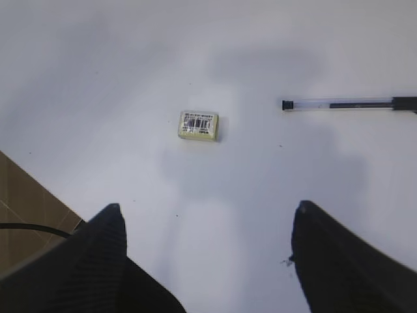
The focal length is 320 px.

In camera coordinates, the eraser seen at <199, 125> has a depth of 26.4 cm.
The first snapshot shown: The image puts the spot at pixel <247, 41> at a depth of 28.6 cm.
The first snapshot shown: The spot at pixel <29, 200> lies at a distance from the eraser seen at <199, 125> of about 112.8 cm.
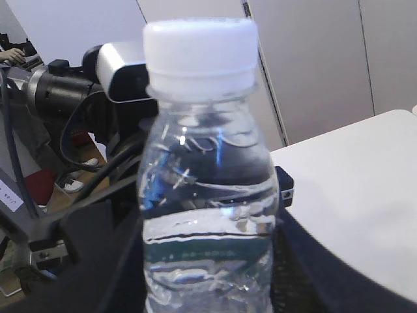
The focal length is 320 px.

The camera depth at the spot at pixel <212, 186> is 8.4 cm.
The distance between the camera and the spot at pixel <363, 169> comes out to 63.6 cm.
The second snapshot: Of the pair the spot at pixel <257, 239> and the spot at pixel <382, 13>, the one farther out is the spot at pixel <382, 13>.
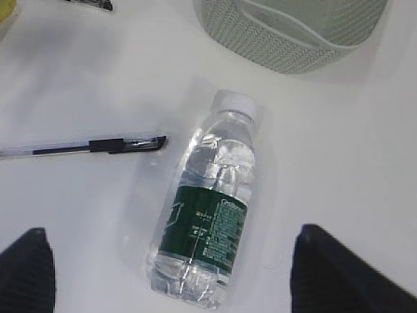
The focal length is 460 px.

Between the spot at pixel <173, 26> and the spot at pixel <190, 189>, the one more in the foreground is the spot at pixel <190, 189>.
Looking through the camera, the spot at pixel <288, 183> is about 43.7 cm away.
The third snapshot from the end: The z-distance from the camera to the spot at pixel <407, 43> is 26.0 cm.
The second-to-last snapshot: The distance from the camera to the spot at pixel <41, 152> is 308.3 cm.
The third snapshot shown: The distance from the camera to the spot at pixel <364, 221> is 44.9 cm.
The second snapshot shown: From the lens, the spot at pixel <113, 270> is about 7.5 cm away.
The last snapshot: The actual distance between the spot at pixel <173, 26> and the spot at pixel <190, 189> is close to 17.6 cm.
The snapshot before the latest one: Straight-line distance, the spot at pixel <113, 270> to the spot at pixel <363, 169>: 64.9 cm.
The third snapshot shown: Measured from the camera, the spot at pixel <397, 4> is 53.0 cm away.
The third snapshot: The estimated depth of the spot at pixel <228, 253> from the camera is 34.7 cm.
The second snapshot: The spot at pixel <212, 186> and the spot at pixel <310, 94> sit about 129.7 cm from each other.
